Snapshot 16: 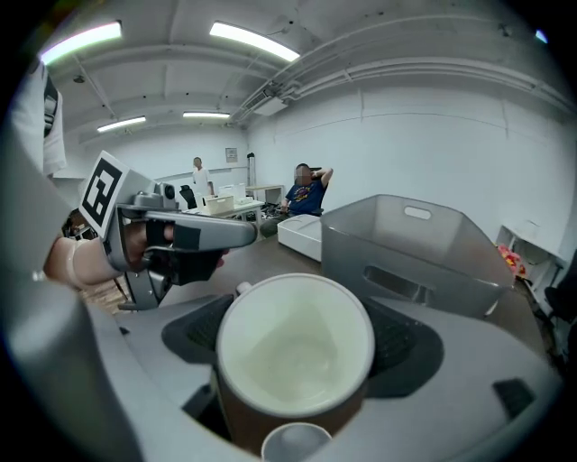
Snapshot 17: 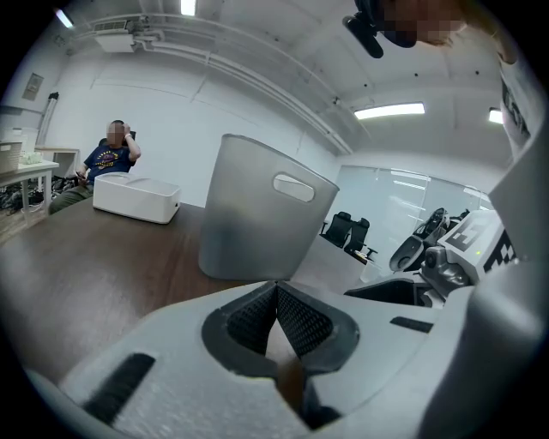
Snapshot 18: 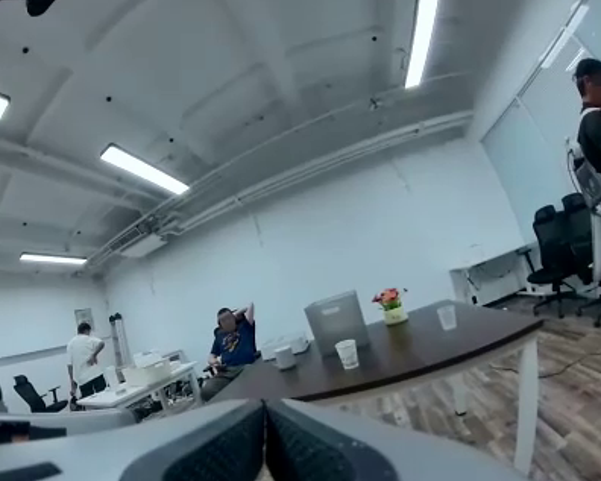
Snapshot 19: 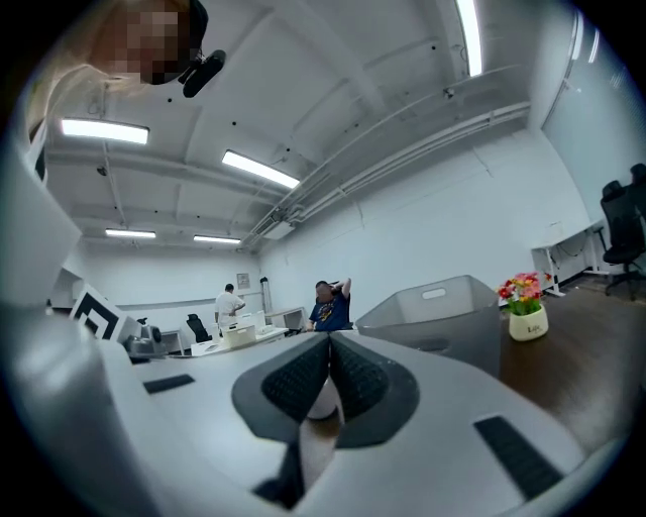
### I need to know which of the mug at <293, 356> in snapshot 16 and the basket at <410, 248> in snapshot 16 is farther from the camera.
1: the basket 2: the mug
1

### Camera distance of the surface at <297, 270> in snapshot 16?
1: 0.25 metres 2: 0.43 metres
2

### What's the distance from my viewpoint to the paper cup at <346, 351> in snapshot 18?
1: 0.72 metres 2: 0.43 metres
1

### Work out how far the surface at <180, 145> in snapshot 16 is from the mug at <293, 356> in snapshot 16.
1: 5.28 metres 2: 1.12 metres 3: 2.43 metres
1

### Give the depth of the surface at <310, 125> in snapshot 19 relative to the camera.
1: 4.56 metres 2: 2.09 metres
2

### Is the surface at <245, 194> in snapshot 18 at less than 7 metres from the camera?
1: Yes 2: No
1

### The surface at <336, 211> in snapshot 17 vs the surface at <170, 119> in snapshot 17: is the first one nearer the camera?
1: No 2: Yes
1

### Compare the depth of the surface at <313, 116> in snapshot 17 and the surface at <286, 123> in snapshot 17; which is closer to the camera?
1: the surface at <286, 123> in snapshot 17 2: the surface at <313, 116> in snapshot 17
2

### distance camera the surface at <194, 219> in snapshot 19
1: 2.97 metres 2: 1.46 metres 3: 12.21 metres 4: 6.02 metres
1

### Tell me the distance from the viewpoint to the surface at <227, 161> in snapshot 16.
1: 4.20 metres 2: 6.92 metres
1

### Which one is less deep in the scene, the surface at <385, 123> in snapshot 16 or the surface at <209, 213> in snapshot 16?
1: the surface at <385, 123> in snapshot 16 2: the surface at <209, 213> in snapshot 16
2

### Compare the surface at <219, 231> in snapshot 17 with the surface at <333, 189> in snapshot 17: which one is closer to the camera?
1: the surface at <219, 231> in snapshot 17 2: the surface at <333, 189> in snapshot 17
1

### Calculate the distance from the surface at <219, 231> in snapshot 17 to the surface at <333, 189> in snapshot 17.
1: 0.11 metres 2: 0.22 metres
2

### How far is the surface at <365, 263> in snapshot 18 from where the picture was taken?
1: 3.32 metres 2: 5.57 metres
1

